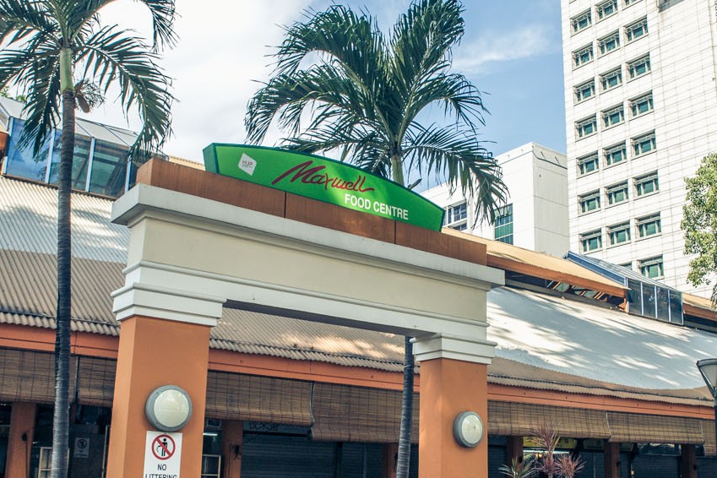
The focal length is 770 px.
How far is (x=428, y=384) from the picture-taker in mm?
8722

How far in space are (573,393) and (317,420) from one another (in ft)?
17.0

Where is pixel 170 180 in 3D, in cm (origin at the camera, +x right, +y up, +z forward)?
(-169, 52, 710)

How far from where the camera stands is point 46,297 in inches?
417

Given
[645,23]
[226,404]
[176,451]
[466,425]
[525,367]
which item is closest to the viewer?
[176,451]

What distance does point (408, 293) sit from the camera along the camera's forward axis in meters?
8.62

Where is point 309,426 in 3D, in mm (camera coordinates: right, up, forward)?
(-739, -2842, 11511)

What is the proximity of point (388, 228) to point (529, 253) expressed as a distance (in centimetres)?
1629

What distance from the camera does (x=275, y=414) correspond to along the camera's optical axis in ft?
35.7

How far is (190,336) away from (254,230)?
3.95ft

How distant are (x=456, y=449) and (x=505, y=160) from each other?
51328mm

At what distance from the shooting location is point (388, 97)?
35.2 ft

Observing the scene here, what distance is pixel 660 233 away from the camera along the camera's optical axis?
49028 mm

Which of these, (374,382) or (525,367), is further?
(525,367)

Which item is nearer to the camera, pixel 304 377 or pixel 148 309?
pixel 148 309

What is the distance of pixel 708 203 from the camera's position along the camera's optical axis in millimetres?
26493

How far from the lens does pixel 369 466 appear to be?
17.0 meters

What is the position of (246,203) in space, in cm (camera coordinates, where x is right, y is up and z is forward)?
(-108, 34, 755)

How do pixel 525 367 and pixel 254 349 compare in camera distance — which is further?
pixel 525 367

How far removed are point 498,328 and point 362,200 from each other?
814 centimetres

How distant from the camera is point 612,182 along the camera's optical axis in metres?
53.5

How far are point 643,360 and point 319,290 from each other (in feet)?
40.0

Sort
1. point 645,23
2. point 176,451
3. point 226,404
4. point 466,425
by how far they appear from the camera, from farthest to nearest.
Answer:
point 645,23
point 226,404
point 466,425
point 176,451
